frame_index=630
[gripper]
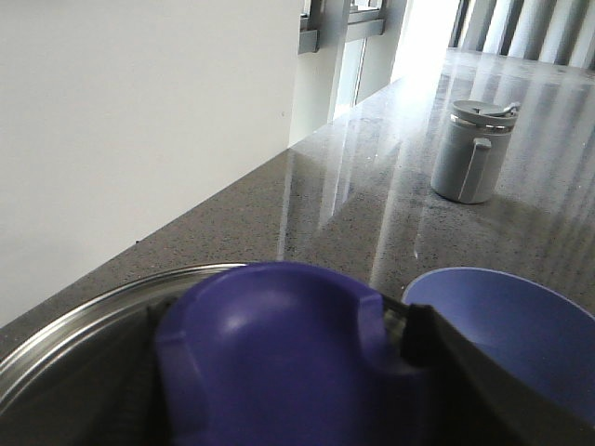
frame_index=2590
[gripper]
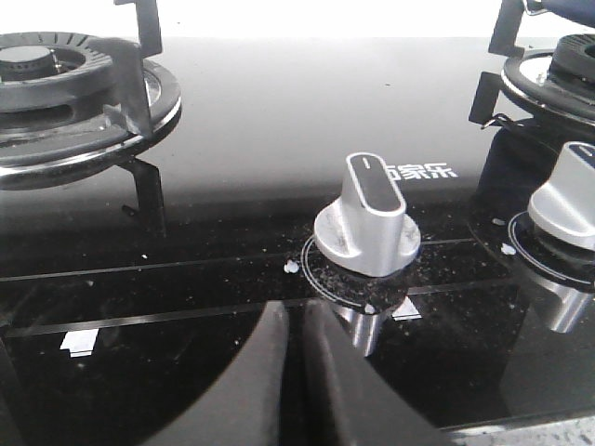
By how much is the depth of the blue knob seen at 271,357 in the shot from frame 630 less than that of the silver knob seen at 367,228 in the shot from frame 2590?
0.064 m
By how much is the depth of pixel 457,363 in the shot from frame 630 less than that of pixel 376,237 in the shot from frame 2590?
0.074 m
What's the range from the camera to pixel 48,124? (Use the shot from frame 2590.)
0.265 m
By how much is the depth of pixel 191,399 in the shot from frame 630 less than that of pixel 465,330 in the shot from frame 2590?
0.085 m
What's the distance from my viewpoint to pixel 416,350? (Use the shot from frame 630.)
0.103 m
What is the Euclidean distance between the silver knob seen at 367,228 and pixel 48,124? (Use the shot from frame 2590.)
0.204 m
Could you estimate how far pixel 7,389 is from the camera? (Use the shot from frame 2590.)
0.140 m
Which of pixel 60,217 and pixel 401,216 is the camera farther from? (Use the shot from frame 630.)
Pixel 401,216
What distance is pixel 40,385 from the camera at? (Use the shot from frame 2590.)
0.142 m
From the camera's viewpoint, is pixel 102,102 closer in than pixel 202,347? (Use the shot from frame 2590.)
No
